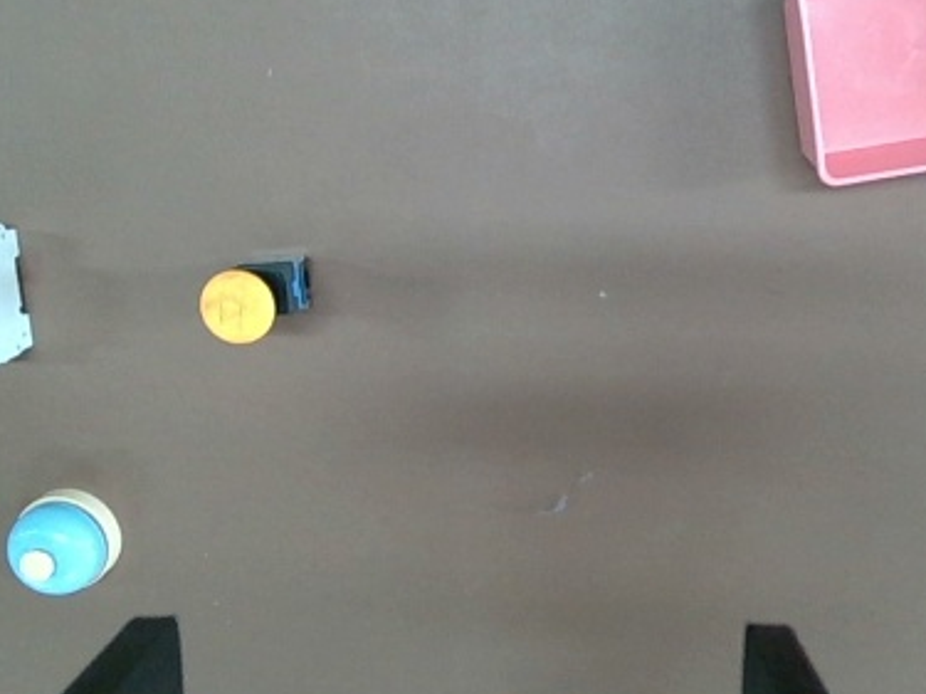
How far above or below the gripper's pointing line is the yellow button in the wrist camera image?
up 20 millimeters
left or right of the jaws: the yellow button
left
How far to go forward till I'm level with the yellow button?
337 millimeters
